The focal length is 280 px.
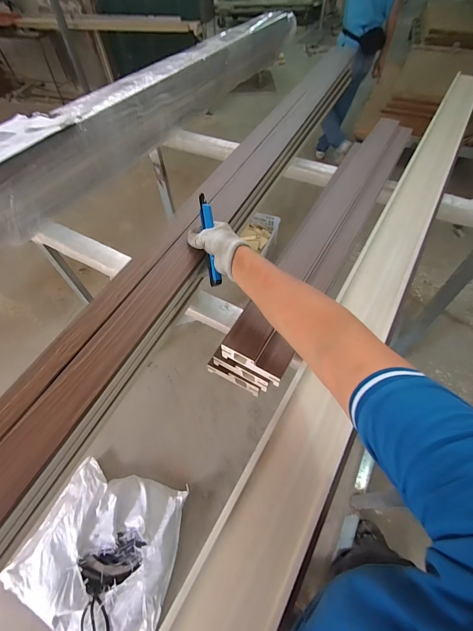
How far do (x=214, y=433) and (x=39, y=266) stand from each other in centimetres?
157.6

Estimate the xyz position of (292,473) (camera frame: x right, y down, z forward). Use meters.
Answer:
(0.074, 0.208, 0.373)

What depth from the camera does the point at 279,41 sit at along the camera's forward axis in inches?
60.62

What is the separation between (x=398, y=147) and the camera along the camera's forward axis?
80.2 cm

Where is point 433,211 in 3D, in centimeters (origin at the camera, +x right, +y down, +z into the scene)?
(45.9, -24.2, 65.9)

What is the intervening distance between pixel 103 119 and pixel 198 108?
526mm

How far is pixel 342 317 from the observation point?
31.6cm

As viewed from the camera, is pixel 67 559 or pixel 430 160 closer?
pixel 430 160

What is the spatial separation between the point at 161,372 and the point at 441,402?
147.5cm

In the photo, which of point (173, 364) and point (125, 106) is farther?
point (173, 364)

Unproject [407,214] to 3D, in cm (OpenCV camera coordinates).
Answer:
(40.2, -23.9, 66.7)

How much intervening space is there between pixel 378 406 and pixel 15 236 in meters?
0.83

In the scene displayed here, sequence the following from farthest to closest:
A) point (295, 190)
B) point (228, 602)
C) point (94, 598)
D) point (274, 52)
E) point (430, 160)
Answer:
point (295, 190)
point (274, 52)
point (94, 598)
point (430, 160)
point (228, 602)

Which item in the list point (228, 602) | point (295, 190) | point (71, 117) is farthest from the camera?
point (295, 190)

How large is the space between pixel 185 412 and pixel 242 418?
294mm

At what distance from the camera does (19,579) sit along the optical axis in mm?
1047

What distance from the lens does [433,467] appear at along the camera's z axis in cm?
18.1

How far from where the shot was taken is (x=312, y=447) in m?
0.39

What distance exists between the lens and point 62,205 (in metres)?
0.78

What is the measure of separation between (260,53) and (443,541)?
192.8 centimetres

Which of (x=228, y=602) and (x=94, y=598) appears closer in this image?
(x=228, y=602)

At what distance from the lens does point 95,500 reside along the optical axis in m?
1.15

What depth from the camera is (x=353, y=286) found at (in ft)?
1.82
